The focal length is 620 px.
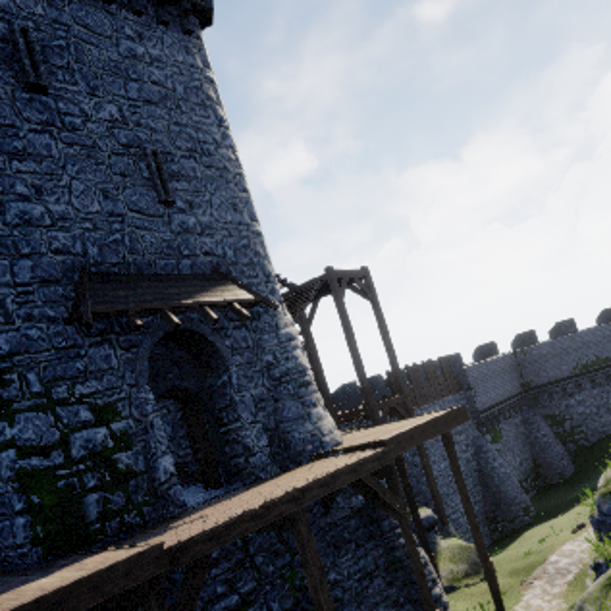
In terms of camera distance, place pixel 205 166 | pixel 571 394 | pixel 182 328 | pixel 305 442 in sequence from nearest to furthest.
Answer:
pixel 182 328, pixel 305 442, pixel 205 166, pixel 571 394

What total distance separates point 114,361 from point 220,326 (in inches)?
148

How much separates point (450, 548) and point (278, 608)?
12345 millimetres

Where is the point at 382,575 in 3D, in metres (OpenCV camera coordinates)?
(2.07, 7.43, 16.48)

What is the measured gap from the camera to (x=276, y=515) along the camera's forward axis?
36.9 feet

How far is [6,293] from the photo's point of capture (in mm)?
11557

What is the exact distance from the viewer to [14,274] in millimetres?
11854

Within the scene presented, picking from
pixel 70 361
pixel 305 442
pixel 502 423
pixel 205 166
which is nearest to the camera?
pixel 70 361

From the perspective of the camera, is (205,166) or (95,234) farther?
(205,166)

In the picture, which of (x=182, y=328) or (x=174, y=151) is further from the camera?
(x=174, y=151)

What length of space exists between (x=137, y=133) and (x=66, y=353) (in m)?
6.77

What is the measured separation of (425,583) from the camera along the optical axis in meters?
14.7

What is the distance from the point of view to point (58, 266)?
12786 mm

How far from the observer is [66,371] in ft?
39.4

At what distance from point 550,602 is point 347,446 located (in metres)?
7.54

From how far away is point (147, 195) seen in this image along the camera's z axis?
15755 millimetres

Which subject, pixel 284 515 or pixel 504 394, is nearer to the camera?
pixel 284 515

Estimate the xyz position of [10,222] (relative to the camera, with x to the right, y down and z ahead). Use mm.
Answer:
(-6057, -1677, 12227)

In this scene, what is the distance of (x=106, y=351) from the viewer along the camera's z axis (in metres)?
13.0

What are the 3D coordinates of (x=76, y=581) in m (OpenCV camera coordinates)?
(-3.08, 3.70, 7.50)

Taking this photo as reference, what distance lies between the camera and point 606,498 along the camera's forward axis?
14.7m

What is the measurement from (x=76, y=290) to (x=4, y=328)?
2.01 meters

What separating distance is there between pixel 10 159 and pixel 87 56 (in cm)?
433
